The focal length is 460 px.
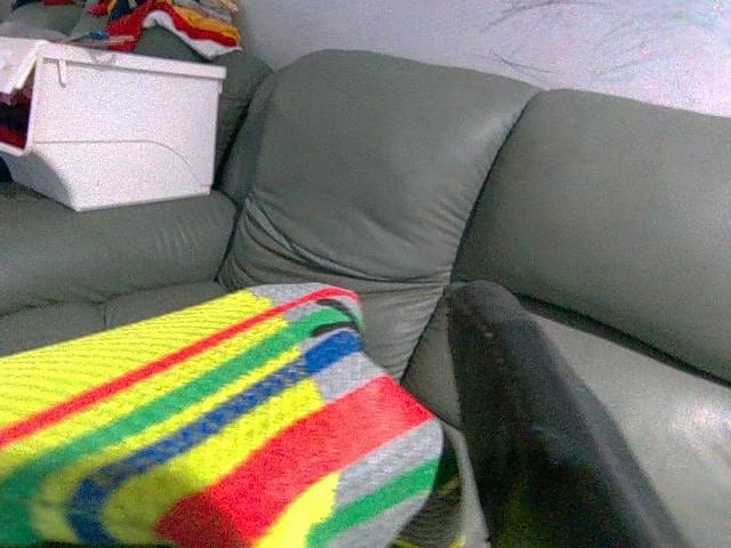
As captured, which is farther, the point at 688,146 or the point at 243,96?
the point at 243,96

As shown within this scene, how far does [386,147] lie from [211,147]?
1.525 feet

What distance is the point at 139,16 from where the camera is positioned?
3.374 feet

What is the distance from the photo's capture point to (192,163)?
103.4 centimetres

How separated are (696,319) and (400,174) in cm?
50.0

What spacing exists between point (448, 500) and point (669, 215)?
713mm

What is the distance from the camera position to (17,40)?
75.0 centimetres

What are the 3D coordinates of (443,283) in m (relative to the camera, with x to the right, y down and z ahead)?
(0.149, 0.025, 0.860)

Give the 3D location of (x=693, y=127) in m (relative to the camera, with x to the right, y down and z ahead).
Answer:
(0.480, -0.209, 0.660)

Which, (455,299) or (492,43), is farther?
(492,43)

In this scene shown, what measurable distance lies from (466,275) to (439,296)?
0.210ft

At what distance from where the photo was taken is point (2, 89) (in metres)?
0.739

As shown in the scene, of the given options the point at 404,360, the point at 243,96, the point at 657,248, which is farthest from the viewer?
the point at 243,96

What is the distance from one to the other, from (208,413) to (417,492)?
3.3 cm

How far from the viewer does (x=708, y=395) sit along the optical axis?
63.5 centimetres

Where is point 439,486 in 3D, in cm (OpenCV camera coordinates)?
(1.1, 3.3, 6.9)

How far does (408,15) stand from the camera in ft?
3.341

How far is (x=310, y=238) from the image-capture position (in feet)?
2.915

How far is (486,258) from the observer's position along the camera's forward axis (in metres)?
0.807

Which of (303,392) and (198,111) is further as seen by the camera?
(198,111)

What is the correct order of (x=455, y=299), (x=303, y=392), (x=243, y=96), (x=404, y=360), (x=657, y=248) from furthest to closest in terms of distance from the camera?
1. (x=243, y=96)
2. (x=404, y=360)
3. (x=657, y=248)
4. (x=455, y=299)
5. (x=303, y=392)

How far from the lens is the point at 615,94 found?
837mm

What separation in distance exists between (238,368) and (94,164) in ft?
3.145
